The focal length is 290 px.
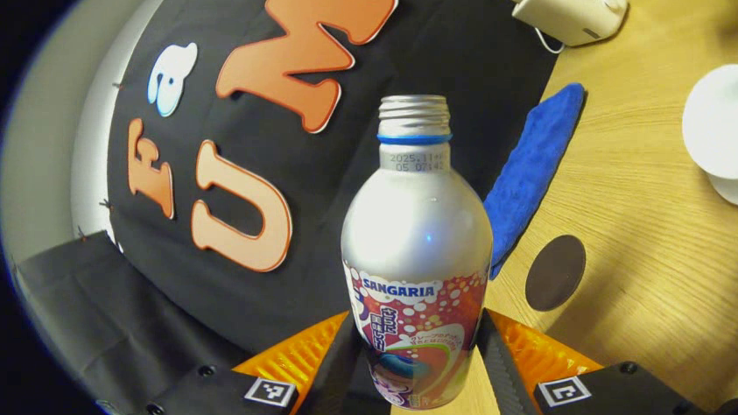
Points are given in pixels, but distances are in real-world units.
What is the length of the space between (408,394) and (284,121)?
57.6cm

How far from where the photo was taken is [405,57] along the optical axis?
1.640 feet

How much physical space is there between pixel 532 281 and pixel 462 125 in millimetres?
371

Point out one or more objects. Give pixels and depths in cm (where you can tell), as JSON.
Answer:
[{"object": "dark round coaster", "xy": [555, 272], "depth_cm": 26.1}, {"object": "silver water bottle", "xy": [418, 249]}, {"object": "white teacup", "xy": [735, 119]}]

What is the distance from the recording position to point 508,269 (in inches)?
14.62

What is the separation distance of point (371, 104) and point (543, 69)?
0.412 meters

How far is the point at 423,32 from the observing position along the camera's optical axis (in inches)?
19.28

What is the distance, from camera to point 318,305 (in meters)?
0.669

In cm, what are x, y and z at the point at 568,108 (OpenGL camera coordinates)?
(31.3, 18.3, -33.7)

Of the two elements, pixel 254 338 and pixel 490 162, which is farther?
pixel 254 338

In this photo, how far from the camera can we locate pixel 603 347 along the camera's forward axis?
0.462 ft

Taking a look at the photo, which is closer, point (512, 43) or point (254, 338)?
point (512, 43)

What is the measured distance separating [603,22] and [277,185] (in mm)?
744

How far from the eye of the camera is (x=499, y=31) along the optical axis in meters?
0.451

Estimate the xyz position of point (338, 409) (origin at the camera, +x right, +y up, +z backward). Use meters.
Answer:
(-0.018, -0.098, -0.090)

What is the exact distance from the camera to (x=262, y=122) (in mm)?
564

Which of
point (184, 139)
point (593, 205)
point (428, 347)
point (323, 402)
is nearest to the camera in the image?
point (323, 402)

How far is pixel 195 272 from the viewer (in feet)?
2.423
